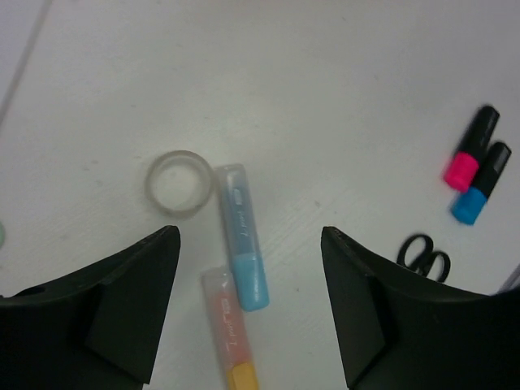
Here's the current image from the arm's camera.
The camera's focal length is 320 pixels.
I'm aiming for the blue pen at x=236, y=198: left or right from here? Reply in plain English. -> In this image, the blue pen sits on the gripper's left.
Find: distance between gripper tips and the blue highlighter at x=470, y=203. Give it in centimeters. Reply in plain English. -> Measured at the fingertips, my distance to the blue highlighter at x=470, y=203 is 28.0 cm.
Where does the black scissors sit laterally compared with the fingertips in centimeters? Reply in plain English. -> Laterally, the black scissors lie away from the gripper tips by 16.4 cm to the right.
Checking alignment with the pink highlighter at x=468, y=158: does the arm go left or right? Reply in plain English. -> For alignment with the pink highlighter at x=468, y=158, the direction of travel is right.
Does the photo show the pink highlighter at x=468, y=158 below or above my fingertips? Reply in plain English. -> The pink highlighter at x=468, y=158 appears above the fingertips in the photo.
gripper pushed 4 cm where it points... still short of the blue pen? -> Yes
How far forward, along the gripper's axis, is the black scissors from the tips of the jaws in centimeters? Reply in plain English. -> Counting only the direction the gripper points, the black scissors are ahead of the jaw tips by 6.6 cm.
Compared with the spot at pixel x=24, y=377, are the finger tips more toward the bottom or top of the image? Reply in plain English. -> The finger tips are closer to the top edge than the spot at pixel x=24, y=377.
